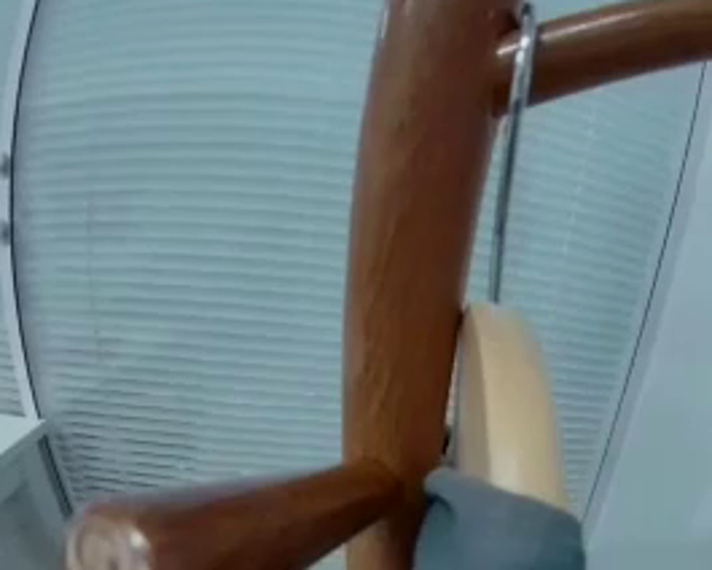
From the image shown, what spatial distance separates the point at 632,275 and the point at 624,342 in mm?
114

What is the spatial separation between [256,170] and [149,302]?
23.7cm

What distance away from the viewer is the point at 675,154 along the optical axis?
1.676 ft

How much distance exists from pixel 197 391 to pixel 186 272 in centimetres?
17.2

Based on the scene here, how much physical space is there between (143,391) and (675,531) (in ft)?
3.089

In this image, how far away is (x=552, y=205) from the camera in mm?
543

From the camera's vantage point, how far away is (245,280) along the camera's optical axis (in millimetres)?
599

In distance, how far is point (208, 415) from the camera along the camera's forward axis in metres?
0.633

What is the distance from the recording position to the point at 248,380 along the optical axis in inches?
24.35

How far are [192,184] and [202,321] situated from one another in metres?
0.184

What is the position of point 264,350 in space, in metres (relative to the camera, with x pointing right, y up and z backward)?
(-0.133, -0.090, -0.610)

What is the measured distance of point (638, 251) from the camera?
0.536 m

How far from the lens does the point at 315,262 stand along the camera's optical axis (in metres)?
0.587

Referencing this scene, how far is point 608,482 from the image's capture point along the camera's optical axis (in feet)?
2.002

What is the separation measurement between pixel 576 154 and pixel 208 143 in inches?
19.50

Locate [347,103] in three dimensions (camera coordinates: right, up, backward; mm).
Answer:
(-19, 236, -558)

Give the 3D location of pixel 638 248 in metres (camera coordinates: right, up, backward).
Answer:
(0.419, 0.080, -0.535)

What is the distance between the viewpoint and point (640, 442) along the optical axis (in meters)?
0.576
